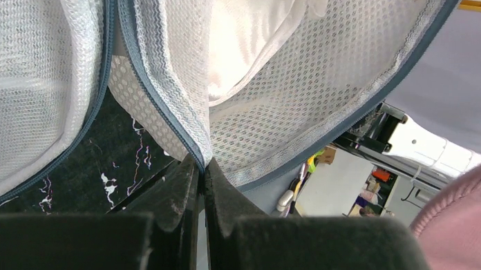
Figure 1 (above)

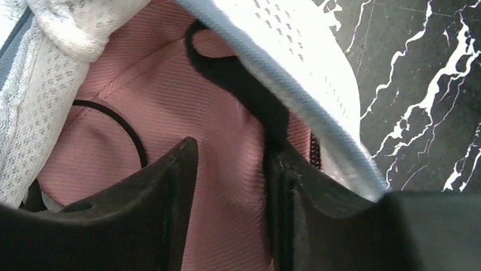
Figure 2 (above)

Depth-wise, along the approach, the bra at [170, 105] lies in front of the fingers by two centimetres.
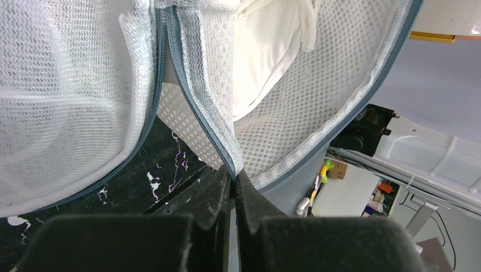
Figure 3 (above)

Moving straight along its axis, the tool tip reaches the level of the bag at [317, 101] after seven centimetres.
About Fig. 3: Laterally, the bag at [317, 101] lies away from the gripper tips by seven centimetres to the right.
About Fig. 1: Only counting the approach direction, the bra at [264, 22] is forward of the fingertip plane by ten centimetres.
